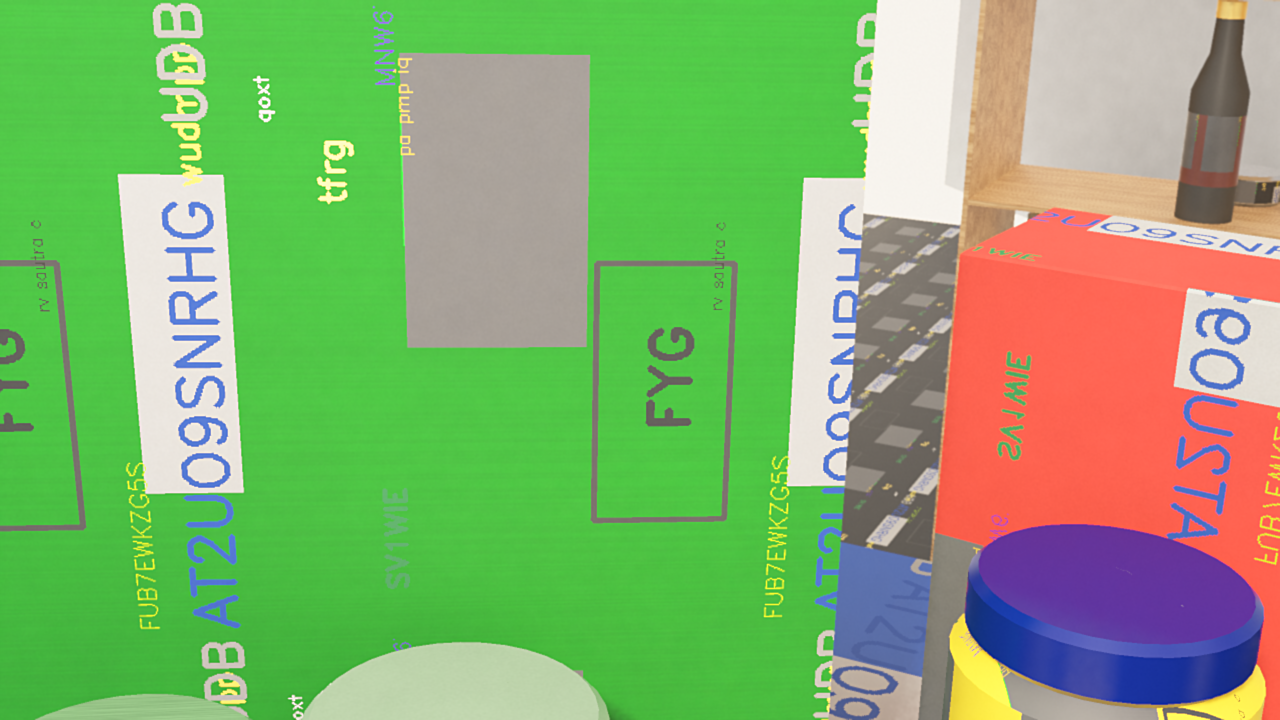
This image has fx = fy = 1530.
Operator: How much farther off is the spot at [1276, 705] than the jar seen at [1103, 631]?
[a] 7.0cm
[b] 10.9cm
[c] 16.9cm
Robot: a
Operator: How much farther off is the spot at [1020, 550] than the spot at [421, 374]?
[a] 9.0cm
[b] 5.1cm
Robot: b
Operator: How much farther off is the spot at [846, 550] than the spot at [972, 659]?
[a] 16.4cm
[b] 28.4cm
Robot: b
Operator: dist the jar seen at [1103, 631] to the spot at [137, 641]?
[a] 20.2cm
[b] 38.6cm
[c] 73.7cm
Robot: a
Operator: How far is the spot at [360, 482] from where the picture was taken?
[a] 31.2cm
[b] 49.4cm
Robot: a
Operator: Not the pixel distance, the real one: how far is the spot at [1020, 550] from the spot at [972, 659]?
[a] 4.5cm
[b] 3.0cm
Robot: b
